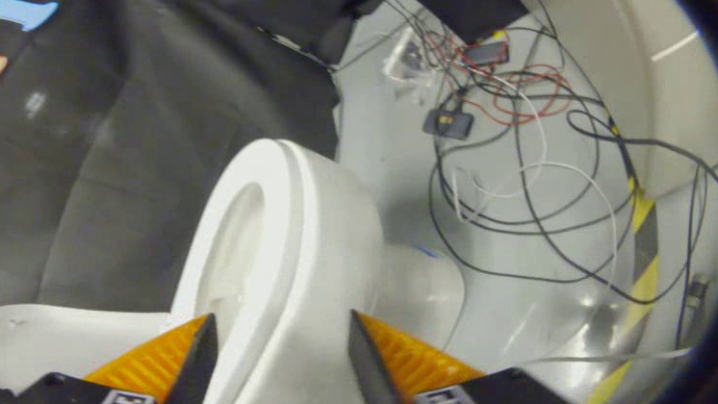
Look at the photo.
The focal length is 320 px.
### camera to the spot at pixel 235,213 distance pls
Depth: 44.2 cm.

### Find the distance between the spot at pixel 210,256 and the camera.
The camera is 43.3 cm from the spot at pixel 210,256.

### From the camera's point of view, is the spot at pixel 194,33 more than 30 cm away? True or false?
true

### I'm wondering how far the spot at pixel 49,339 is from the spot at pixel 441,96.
I'd say 94.3 cm.

